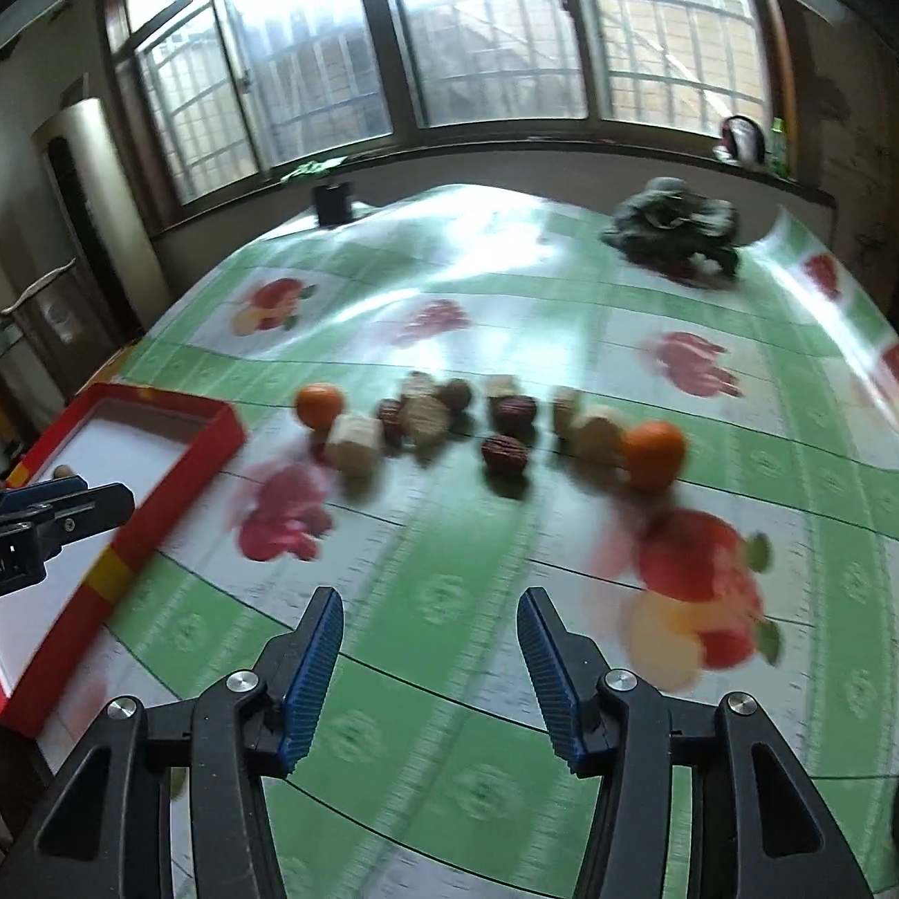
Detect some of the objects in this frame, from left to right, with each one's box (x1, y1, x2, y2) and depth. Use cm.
1. orange fruit: [293, 383, 345, 431]; 25.1 cm
2. dried red date: [375, 399, 402, 447]; 24.6 cm
3. dried red date: [481, 435, 528, 477]; 20.6 cm
4. dried red date: [493, 395, 537, 436]; 22.5 cm
5. dark green figurine: [601, 177, 739, 278]; 35.1 cm
6. orange fruit: [620, 421, 687, 492]; 17.4 cm

